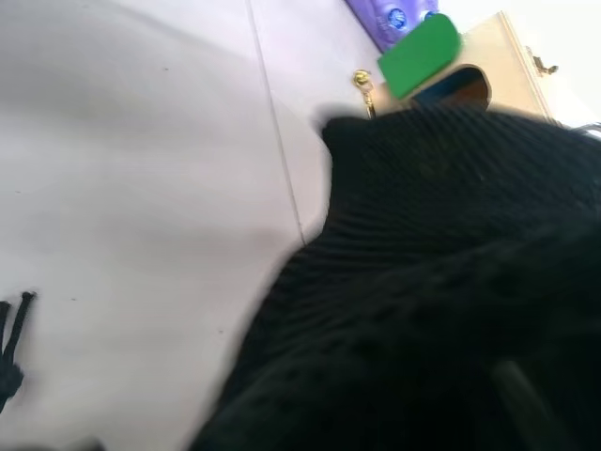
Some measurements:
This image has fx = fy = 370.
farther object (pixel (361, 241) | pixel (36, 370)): pixel (36, 370)
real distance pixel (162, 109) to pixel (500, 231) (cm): 17.6
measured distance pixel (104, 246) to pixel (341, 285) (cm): 10.5
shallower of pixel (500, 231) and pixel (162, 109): pixel (500, 231)
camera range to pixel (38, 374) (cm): 11.5
